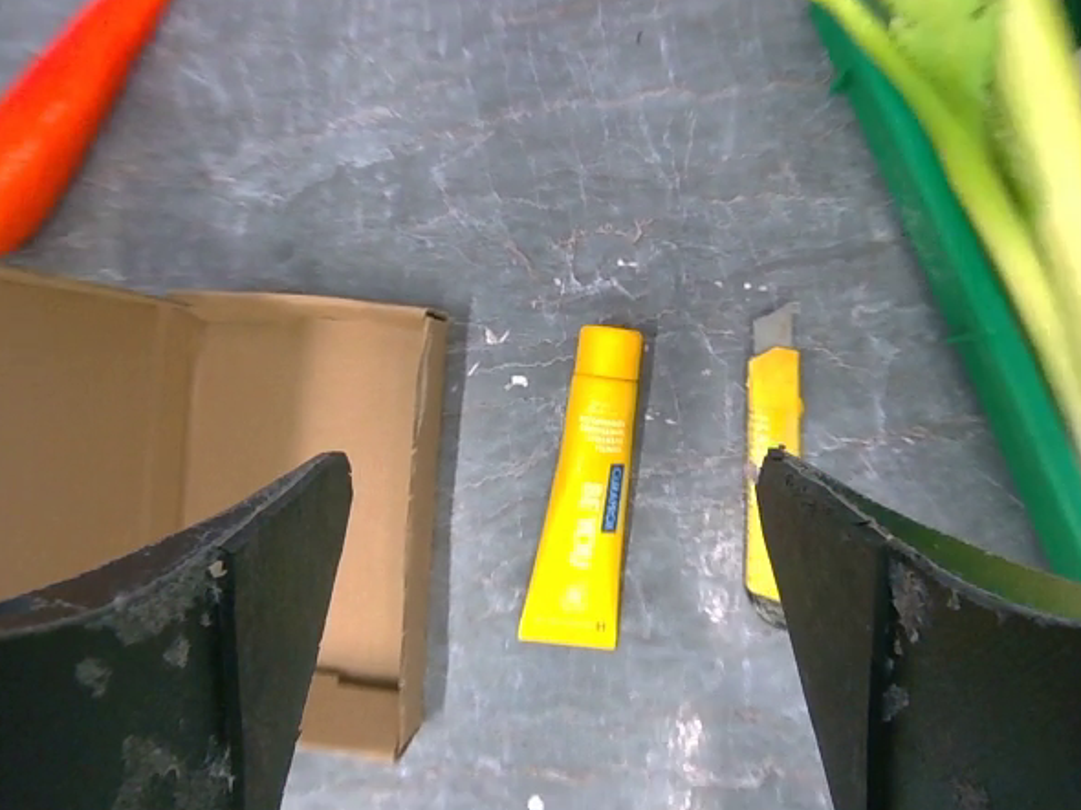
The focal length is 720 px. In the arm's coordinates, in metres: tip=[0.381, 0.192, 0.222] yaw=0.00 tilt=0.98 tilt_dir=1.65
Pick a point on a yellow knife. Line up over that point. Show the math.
Yellow knife: at (775, 402)
Spot straight below the gripper: (599, 462)
Offset right in the picture ≈ 0.079 m
Offset up in the picture ≈ 0.025 m
Picture right, in the arm's axes = (cos(yaw), sin(yaw)) = (cos(0.00), sin(0.00)) = (1.000, 0.000)
Picture up, in the arm's axes = (-sin(yaw), cos(yaw)) = (0.000, 1.000)
Move = offset right * picture right + offset up * picture up = 0.079 * (1.000, 0.000) + 0.025 * (0.000, 1.000) = (0.079, 0.025) m
Target = tip + move = (0.381, 0.192) + (0.079, 0.025) = (0.460, 0.217) m
Length of the move = sqrt(0.079^2 + 0.025^2) = 0.083 m
Lined up already (within 0.02 m)? 0.083 >= 0.02, so no
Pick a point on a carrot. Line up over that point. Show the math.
Carrot: at (39, 131)
Spot straight below the gripper: (599, 462)
Offset right in the picture ≈ -0.267 m
Offset up in the picture ≈ 0.161 m
Picture right, in the arm's axes = (cos(yaw), sin(yaw)) = (cos(0.00), sin(0.00)) = (1.000, 0.000)
Picture up, in the arm's axes = (-sin(yaw), cos(yaw)) = (0.000, 1.000)
Move = offset right * picture right + offset up * picture up = -0.267 * (1.000, 0.000) + 0.161 * (0.000, 1.000) = (-0.267, 0.161) m
Target = tip + move = (0.381, 0.192) + (-0.267, 0.161) = (0.114, 0.353) m
Length of the move = sqrt((-0.267)^2 + 0.161^2) = 0.312 m
Lined up already (within 0.02 m)? 0.312 >= 0.02, so no
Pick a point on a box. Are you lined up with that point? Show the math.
Box: at (140, 409)
Spot straight below the gripper: (599, 462)
Offset right in the picture ≈ -0.204 m
Offset up in the picture ≈ 0.025 m
Picture right, in the arm's axes = (cos(yaw), sin(yaw)) = (cos(0.00), sin(0.00)) = (1.000, 0.000)
Picture up, in the arm's axes = (-sin(yaw), cos(yaw)) = (0.000, 1.000)
Move = offset right * picture right + offset up * picture up = -0.204 * (1.000, 0.000) + 0.025 * (0.000, 1.000) = (-0.204, 0.025) m
Target = tip + move = (0.381, 0.192) + (-0.204, 0.025) = (0.177, 0.217) m
Length of the move = sqrt((-0.204)^2 + 0.025^2) = 0.206 m
Lined up (within 0.02 m)? 0.206 >= 0.02, so no
